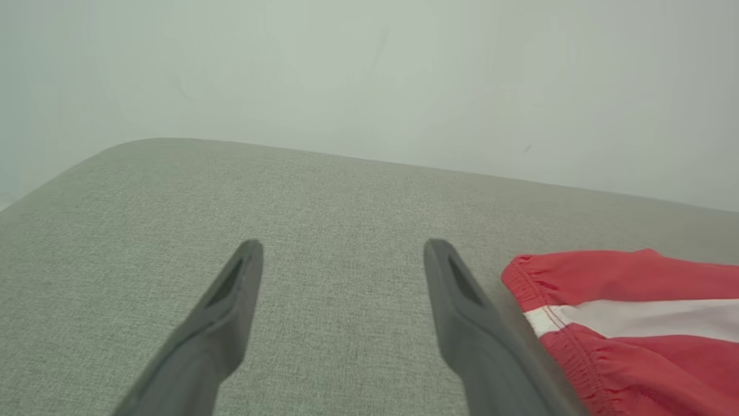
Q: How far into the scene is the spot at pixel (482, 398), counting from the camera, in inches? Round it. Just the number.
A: 3
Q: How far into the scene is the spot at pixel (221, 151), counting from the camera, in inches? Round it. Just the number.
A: 19
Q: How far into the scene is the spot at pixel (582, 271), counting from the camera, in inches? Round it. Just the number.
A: 10
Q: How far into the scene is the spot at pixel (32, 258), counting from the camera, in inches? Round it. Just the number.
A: 11
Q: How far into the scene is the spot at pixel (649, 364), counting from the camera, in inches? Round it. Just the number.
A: 8
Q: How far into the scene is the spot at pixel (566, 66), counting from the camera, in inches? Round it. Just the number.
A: 25
